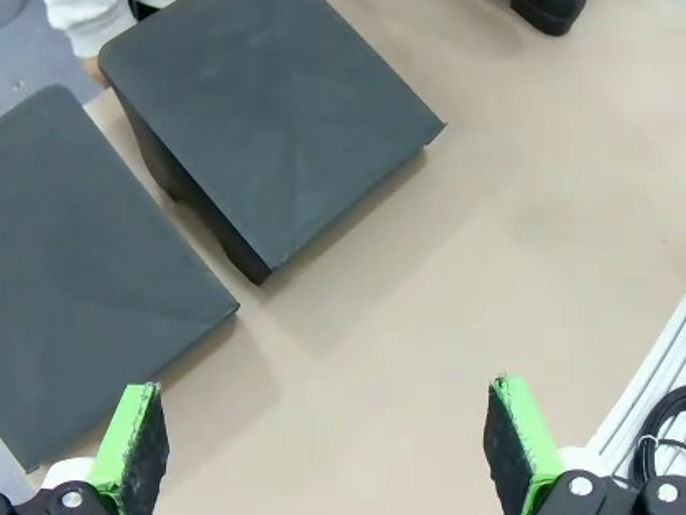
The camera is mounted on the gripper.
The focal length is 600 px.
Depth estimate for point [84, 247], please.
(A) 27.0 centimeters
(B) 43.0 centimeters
(B) 43.0 centimeters
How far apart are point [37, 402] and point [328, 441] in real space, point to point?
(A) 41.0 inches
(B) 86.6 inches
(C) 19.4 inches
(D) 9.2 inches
(D) 9.2 inches
